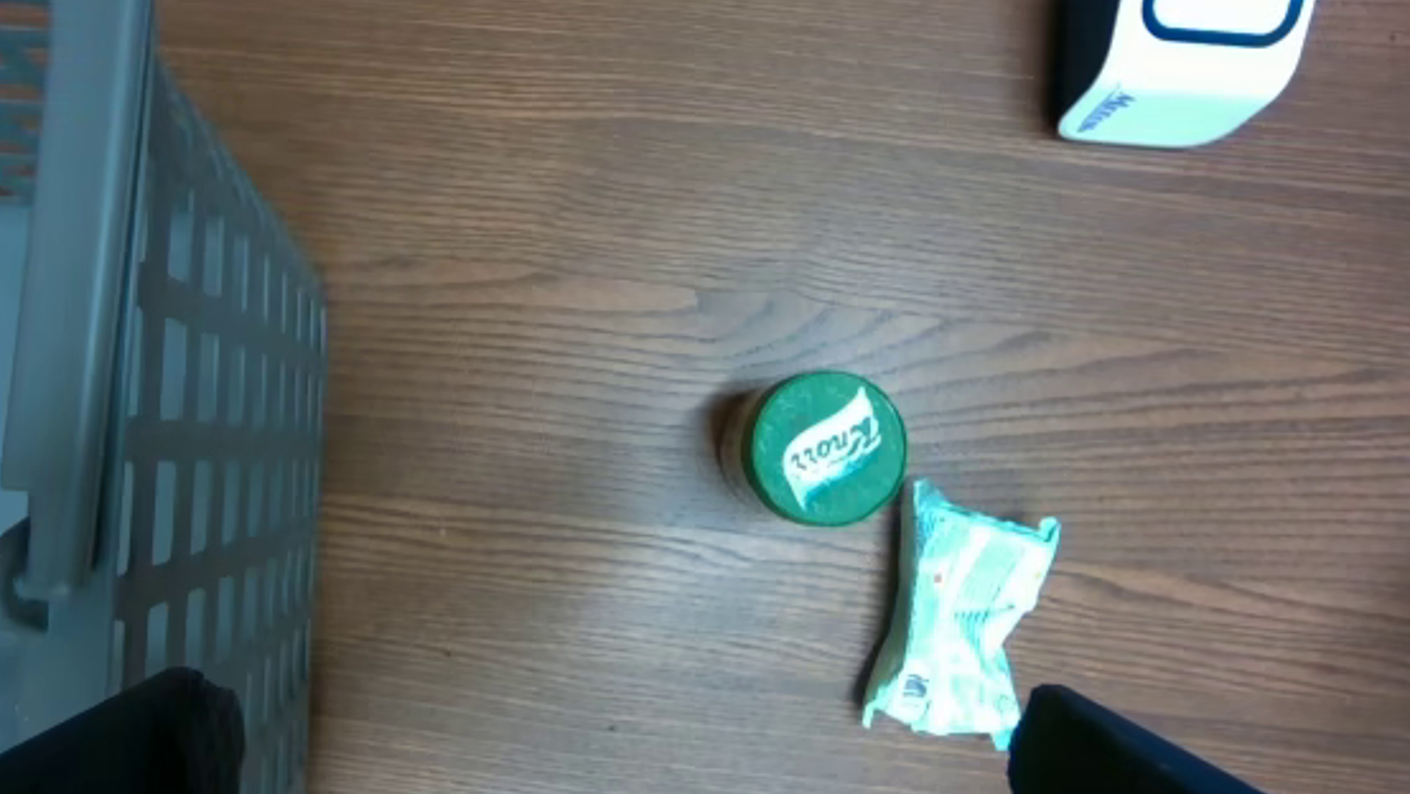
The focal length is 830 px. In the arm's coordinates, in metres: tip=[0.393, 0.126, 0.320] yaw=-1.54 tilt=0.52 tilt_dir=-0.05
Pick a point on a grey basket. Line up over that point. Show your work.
Grey basket: pixel (62, 306)
Spot straight below the gripper: (584, 533)
Error right in the picture ≈ -0.097 m
Error up in the picture ≈ 0.058 m
Picture right, in the arm's axes = (cos(yaw), sin(yaw)) = (cos(-1.54), sin(-1.54)) = (0.031, -1.000)
Picture up, in the arm's axes = (-sin(yaw), cos(yaw)) = (1.000, 0.031)
Move = error right × picture right + error up × picture up = -0.097 × (0.031, -1.000) + 0.058 × (1.000, 0.031) = (0.055, 0.099) m
Target = tip + move = (0.393, 0.126) + (0.055, 0.099) = (0.448, 0.225) m
Length of the move = √(0.055² + 0.099²) = 0.113 m
Lined up to begin with (within 0.02 m)? 0.113 ≥ 0.02, so no
